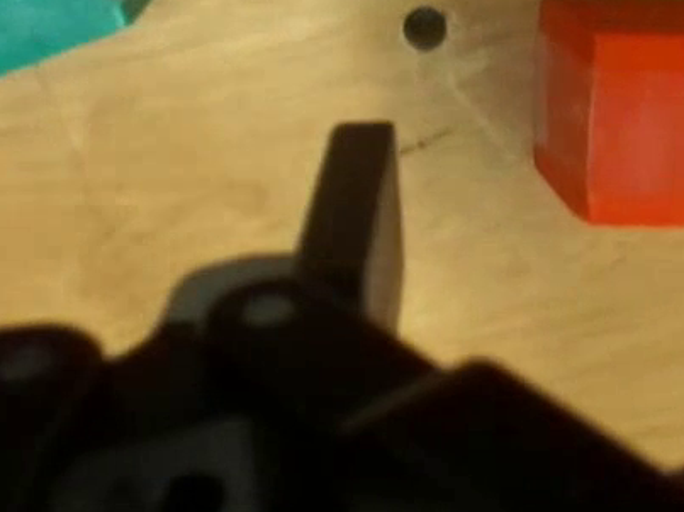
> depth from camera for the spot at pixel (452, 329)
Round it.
roughly 29 cm
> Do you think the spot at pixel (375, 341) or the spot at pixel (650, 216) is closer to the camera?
the spot at pixel (375, 341)
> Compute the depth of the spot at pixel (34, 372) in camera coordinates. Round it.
roughly 11 cm
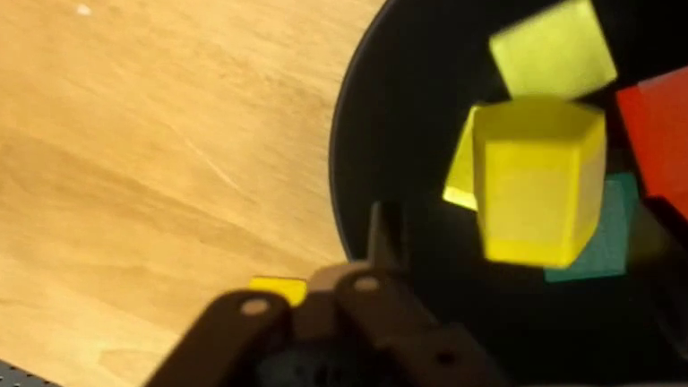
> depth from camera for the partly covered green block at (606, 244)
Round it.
roughly 23 cm
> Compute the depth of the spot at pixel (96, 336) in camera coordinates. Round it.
roughly 37 cm
